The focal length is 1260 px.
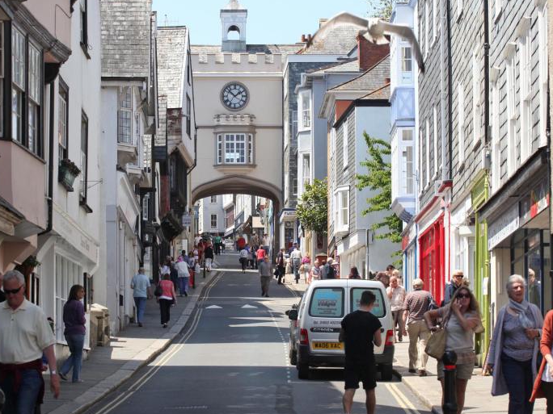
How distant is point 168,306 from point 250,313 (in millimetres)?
6494

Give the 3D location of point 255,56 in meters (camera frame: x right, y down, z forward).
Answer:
(-1.31, -9.57, 79.80)

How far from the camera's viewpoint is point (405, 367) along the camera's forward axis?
2341 cm

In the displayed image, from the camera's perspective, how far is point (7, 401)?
424 inches

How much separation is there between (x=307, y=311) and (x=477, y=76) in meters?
5.99

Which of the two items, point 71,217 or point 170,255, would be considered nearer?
point 71,217

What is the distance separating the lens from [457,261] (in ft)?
92.7

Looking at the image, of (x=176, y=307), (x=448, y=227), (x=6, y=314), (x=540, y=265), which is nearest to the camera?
(x=6, y=314)

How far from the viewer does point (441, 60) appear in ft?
96.8

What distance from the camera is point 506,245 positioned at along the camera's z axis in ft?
73.9

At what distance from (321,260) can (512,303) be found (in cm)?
4176

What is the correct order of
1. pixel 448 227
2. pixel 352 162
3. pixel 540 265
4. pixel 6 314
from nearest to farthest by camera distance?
pixel 6 314 → pixel 540 265 → pixel 448 227 → pixel 352 162

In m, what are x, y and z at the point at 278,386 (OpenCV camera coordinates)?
(0.03, 2.79, 19.56)

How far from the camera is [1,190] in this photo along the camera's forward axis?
16.1m

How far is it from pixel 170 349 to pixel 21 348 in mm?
17465

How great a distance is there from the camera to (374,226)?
4518 cm

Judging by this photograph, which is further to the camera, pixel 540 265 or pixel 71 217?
pixel 71 217

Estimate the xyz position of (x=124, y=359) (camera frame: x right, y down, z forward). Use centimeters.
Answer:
(-295, 297, 2450)

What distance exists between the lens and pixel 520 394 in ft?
39.7

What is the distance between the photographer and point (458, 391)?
13638 millimetres

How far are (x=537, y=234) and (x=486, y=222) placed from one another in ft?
11.7

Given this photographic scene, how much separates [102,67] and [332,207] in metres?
25.4
